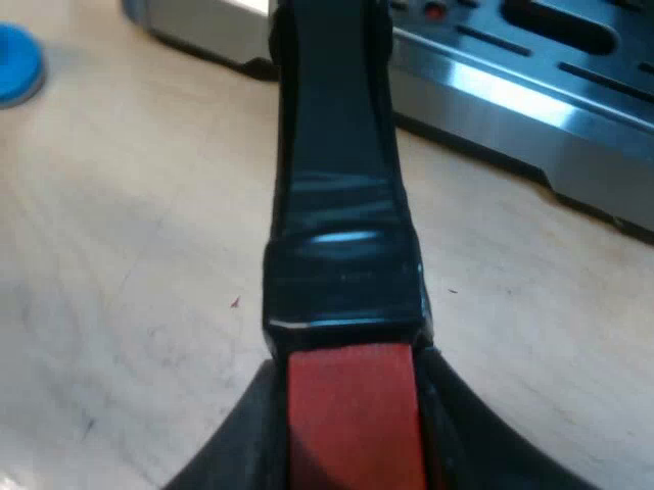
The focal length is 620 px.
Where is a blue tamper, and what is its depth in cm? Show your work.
Pixel: (15, 63)
Edges: (23, 30), (23, 102)
Span in pixels = 102 - 30 = 72 px
True span ~ 3.9 cm
Depth = focal length * true span / span in pixels = 620 * 3.9 / 72 = 33.6 cm
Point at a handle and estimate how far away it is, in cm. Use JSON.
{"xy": [337, 184], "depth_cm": 10.2}
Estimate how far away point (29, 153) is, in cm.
32.6
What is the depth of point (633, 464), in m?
0.275
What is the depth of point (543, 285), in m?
0.305
